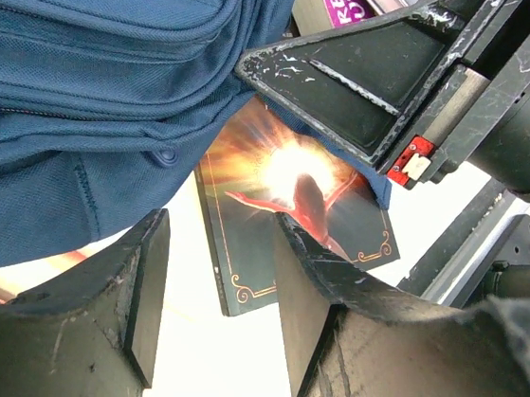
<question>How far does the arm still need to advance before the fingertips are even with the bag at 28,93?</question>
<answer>3.3 cm.</answer>
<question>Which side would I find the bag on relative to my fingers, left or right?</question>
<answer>Left.</answer>
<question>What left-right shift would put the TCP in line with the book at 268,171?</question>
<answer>Right by 3.3 cm.</answer>
